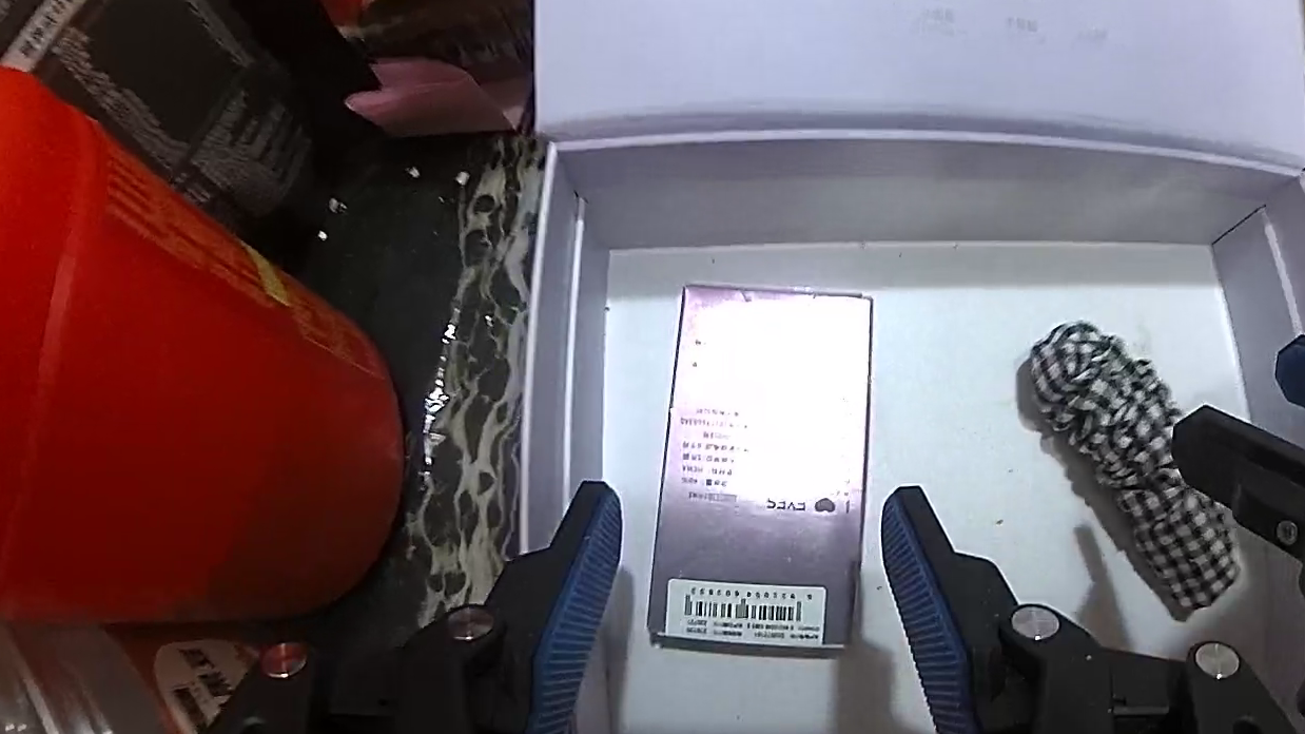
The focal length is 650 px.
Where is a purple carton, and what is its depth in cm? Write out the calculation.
Location: (762, 460)
Edges: (748, 650), (780, 290)
Span in pixels = √((780 - 748)² + (650 - 290)²) = 361 px
Real span ≈ 9.0 cm
Distance from the camera = focal length · real span / span in pixels = 650 · 9.0 / 361 = 16.2 cm
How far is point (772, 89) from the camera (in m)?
0.132
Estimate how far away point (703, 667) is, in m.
0.150
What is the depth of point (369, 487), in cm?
14.5
